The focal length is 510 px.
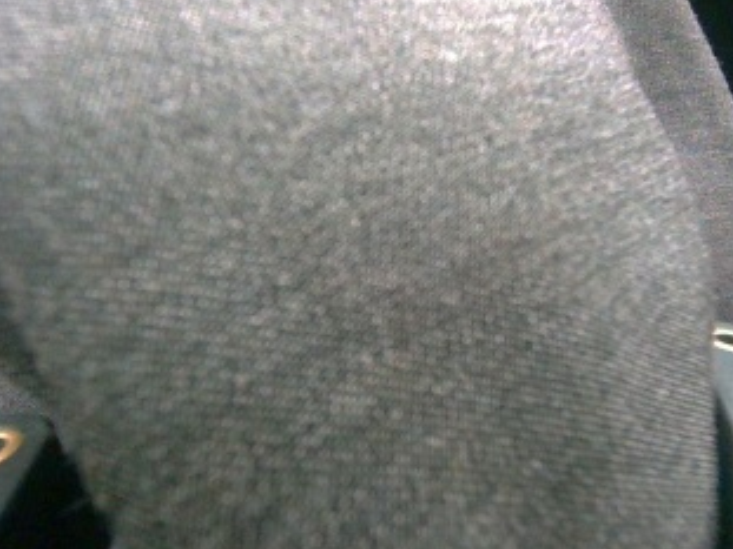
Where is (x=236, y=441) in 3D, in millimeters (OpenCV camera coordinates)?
(-13, 17, 52)

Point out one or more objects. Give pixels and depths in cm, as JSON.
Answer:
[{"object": "knit cloth", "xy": [354, 265], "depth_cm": 5.6}]

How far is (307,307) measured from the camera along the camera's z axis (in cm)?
5.5

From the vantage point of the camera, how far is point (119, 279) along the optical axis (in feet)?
0.17

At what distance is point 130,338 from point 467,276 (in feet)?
0.12

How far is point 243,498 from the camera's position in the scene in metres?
0.05

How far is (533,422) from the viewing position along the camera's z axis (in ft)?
0.18

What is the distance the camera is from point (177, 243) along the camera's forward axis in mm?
53

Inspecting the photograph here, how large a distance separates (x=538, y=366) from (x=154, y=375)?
41 millimetres

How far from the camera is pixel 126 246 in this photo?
2.05 inches

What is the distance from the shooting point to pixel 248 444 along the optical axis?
0.05m

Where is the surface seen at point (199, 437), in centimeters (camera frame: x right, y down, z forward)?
(-1.6, 1.6, 5.2)

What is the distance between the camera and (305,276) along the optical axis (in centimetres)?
5.5
